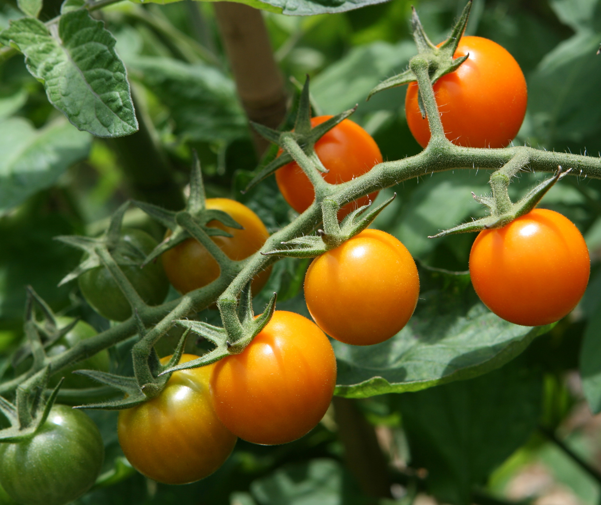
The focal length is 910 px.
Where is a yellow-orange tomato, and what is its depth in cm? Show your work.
Position in the image: (276, 382)
Opposite edges: (233, 433), (320, 330)
Size in the image = sqrt((320 - 233)^2 + (433 - 330)^2) = 135 px
Physical size: about 3.0 cm
Distance = focal length * physical size / size in the image = 910 * 3.0 / 135 = 20.2 cm
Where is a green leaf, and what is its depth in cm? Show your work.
Position in the image: (433, 344)
Opposite edges: (337, 378), (547, 327)
Size in the image = sqrt((547 - 337)^2 + (378 - 327)^2) = 216 px
Physical size: about 5.6 cm
Distance = focal length * physical size / size in the image = 910 * 5.6 / 216 = 23.6 cm
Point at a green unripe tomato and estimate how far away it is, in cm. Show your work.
Position in the image: (137, 276)
Opposite edges: (92, 307), (160, 258)
Size in the image = sqrt((160 - 92)^2 + (307 - 258)^2) = 84 px
Physical size: about 2.3 cm
Distance = focal length * physical size / size in the image = 910 * 2.3 / 84 = 24.9 cm
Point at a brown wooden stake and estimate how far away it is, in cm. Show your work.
Position in the image: (361, 449)
Opposite edges: (339, 396), (382, 497)
Size in the image = sqrt((382 - 339)^2 + (497 - 396)^2) = 110 px
Physical size: about 4.0 cm
Distance = focal length * physical size / size in the image = 910 * 4.0 / 110 = 33.1 cm
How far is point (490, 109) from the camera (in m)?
0.22
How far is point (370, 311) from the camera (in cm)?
20.2
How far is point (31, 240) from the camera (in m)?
0.35
